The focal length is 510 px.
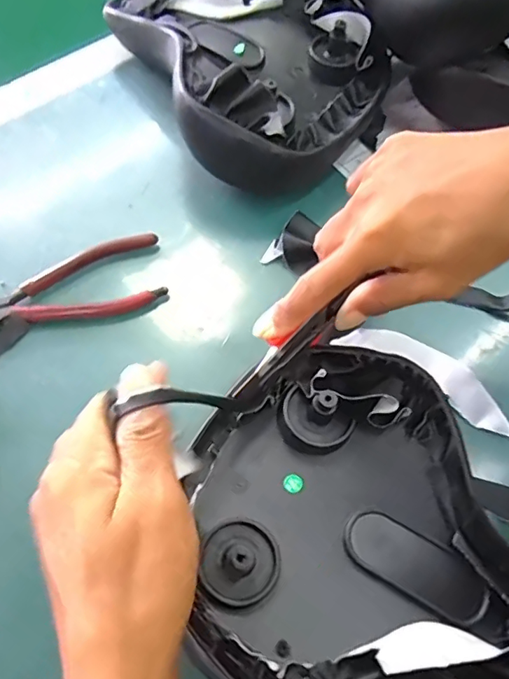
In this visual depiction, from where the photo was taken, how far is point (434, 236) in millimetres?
225

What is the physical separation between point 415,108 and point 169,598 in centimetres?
46.3

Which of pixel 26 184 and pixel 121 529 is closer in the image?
pixel 121 529

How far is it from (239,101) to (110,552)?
319 mm

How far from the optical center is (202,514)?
0.882ft

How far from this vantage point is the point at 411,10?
398mm

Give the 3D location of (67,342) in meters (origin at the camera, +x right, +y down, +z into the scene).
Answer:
(-0.129, 0.002, 0.350)

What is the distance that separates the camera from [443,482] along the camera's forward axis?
0.886 ft

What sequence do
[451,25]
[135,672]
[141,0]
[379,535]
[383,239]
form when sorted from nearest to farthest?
[135,672]
[383,239]
[379,535]
[451,25]
[141,0]

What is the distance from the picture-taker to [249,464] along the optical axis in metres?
0.282

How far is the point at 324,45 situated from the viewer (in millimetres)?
431

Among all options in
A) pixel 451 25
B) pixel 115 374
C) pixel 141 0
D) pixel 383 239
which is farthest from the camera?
pixel 141 0

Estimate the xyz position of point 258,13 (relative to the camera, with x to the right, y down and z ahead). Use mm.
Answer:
(3, -268, 442)

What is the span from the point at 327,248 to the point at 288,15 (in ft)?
0.917

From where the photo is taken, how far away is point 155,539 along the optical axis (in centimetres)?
16.7

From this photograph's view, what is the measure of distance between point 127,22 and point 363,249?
0.355 meters

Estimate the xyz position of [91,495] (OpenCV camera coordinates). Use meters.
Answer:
(-0.057, 0.055, 0.175)

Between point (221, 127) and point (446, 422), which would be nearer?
point (446, 422)

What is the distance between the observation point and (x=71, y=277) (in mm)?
376

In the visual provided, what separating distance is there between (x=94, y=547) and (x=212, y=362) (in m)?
0.204

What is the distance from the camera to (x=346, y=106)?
16.74 inches

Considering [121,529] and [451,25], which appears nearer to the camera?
[121,529]

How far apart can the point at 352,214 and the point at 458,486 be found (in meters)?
0.149
